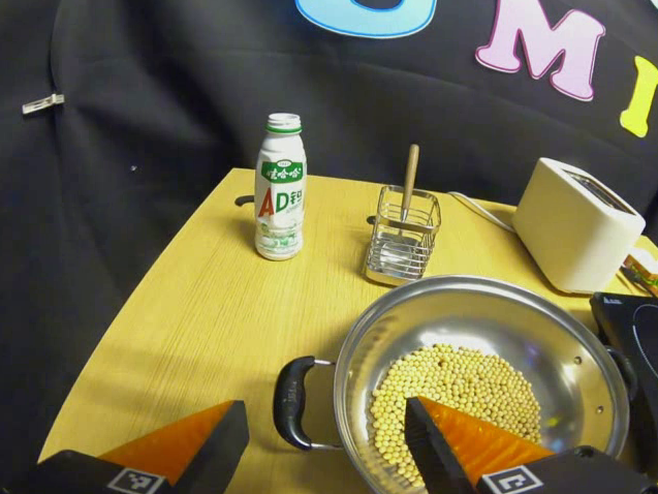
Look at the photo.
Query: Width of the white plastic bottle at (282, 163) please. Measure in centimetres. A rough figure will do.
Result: 6 cm
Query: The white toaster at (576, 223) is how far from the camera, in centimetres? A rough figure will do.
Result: 38 cm
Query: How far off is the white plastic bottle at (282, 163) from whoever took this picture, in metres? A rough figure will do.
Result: 0.35 m
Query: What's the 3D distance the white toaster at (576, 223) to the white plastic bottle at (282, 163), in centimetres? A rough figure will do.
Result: 43 cm
